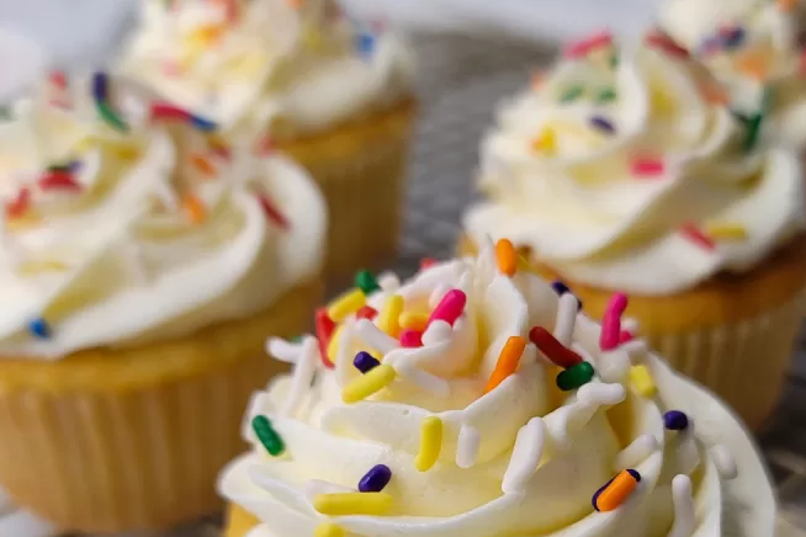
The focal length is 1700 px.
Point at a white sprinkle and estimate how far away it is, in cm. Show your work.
Location: (301, 377)
Edges: (286, 416), (314, 339)
Apparent size = sqrt((314 - 286)**2 + (416 - 339)**2) = 82 px
Physical size ~ 1.0 cm
Distance from the camera = focal length * physical size / apparent size = 1700 * 1.0 / 82 = 20.7 cm
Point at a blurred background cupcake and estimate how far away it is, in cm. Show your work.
Location: (657, 211)
Edges: (535, 81), (790, 351)
Apparent size = sqrt((790 - 535)**2 + (351 - 81)**2) = 371 px
Physical size ~ 6.5 cm
Distance from the camera = focal length * physical size / apparent size = 1700 * 6.5 / 371 = 29.8 cm
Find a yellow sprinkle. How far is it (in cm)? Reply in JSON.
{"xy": [353, 504], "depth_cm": 19.4}
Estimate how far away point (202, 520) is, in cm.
29.0
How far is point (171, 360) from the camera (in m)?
0.264
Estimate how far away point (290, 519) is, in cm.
19.9
